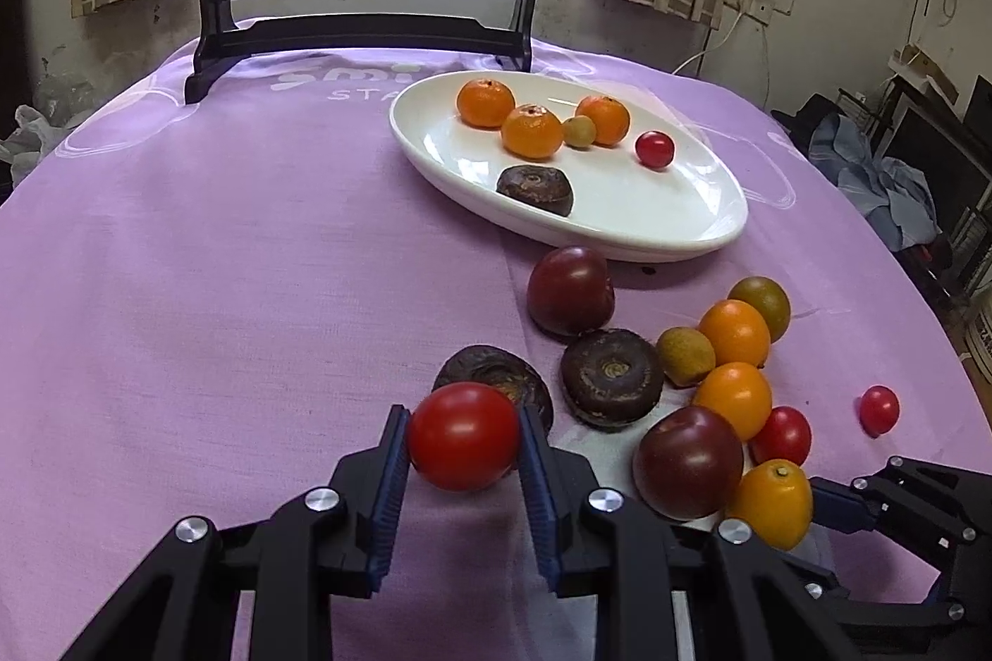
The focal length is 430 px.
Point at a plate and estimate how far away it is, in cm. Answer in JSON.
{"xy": [680, 212], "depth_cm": 27.1}
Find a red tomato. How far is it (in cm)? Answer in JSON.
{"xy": [465, 428], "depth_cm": 10.4}
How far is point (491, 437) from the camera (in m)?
0.10
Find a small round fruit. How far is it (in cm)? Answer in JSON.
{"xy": [735, 390], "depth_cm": 14.6}
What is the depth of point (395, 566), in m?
0.12
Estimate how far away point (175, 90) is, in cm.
34.3
